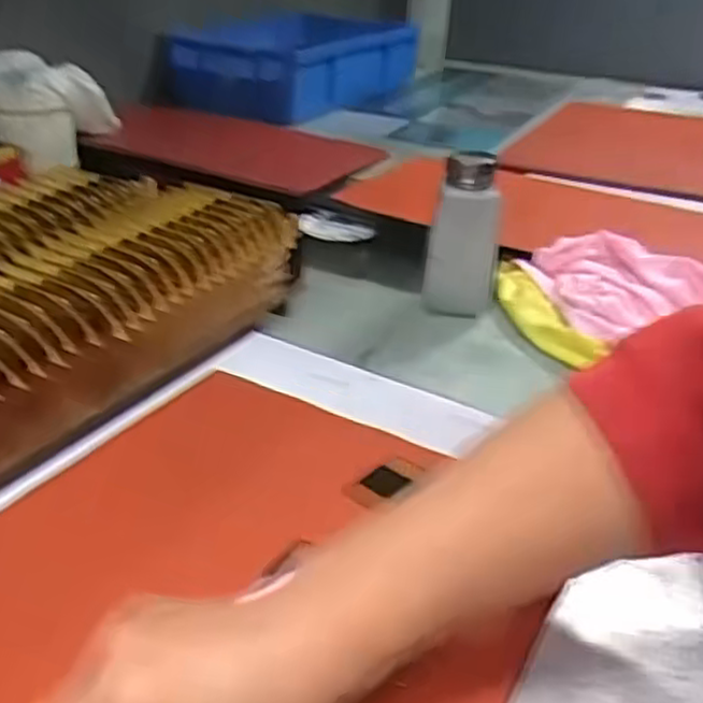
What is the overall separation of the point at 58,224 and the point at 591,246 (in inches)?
17.19

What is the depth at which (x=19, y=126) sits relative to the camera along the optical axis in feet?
3.010

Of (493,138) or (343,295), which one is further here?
(493,138)

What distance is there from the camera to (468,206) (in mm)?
625

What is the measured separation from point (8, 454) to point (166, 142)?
694 millimetres

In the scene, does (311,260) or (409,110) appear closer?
(311,260)

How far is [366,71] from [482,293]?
709 millimetres

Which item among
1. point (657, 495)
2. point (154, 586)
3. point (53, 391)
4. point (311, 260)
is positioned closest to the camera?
point (657, 495)

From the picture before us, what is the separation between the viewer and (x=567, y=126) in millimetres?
1171

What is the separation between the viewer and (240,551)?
420 millimetres

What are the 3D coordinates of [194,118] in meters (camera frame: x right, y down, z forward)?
(-0.210, -0.311, 1.035)

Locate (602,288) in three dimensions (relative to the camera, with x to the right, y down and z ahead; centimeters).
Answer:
(20.2, -5.1, 65.4)

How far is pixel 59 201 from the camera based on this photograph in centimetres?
55.9

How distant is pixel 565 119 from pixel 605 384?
96.2cm

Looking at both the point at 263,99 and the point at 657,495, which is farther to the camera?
the point at 263,99

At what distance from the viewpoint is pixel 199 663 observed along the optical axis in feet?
0.839

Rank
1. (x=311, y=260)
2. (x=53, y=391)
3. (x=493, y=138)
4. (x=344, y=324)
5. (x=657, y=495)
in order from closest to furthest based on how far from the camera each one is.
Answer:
(x=657, y=495) < (x=53, y=391) < (x=344, y=324) < (x=311, y=260) < (x=493, y=138)

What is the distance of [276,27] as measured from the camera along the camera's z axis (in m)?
1.255

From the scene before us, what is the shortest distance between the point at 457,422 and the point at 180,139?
665 mm

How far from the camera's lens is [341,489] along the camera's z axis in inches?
17.35

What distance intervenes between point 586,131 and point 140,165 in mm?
646

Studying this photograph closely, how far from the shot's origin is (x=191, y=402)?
515 mm

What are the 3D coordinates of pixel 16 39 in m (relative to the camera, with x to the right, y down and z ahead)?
(-0.547, -0.511, 1.243)
